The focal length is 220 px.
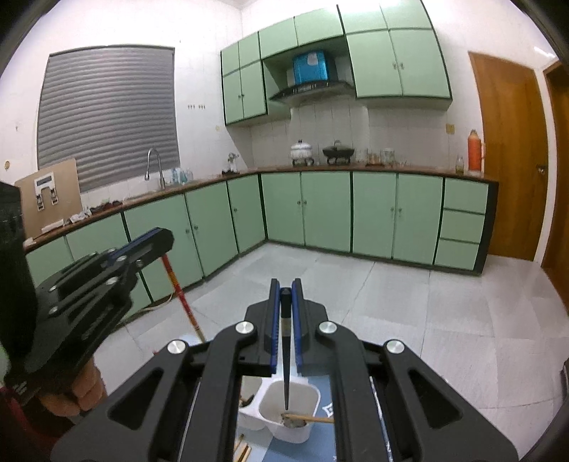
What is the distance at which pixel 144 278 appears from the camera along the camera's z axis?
1.285 m

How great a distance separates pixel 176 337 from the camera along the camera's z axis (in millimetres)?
1105

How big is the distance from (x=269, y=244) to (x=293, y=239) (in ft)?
1.030

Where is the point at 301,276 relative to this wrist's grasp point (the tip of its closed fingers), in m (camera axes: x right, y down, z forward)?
(0.124, 0.316, 1.570)

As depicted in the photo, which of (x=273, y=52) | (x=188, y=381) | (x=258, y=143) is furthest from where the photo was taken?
(x=258, y=143)

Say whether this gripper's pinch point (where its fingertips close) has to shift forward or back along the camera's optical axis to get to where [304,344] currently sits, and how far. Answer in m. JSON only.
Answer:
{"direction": "back", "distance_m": 0.058}

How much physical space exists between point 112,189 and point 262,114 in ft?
5.322

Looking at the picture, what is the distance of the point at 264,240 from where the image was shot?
2.392m

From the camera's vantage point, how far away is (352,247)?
1.853 meters

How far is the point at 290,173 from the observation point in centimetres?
194.7

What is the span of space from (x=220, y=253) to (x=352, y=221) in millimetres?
1159

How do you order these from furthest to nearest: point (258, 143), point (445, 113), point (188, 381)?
1. point (258, 143)
2. point (445, 113)
3. point (188, 381)

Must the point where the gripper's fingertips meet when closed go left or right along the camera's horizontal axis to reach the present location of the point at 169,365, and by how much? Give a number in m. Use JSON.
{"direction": "left", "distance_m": 0.038}

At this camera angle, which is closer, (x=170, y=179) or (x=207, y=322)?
(x=207, y=322)

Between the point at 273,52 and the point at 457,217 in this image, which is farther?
the point at 273,52

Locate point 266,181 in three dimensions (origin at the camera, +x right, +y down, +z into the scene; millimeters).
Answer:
(-186, -502, 2130)

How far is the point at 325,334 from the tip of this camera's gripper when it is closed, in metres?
0.059

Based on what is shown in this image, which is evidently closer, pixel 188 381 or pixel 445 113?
pixel 188 381

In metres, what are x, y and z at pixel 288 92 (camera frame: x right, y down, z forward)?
(0.031, -1.307, 1.735)

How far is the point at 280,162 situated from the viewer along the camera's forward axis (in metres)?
2.592

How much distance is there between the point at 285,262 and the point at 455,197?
1.528m

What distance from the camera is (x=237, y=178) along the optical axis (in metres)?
1.929

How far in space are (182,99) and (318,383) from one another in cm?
250.6

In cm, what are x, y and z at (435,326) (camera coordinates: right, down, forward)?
(87.5, 55.0, 96.7)

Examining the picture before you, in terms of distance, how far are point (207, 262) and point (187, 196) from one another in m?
0.565

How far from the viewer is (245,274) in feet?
5.920

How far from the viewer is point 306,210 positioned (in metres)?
1.991
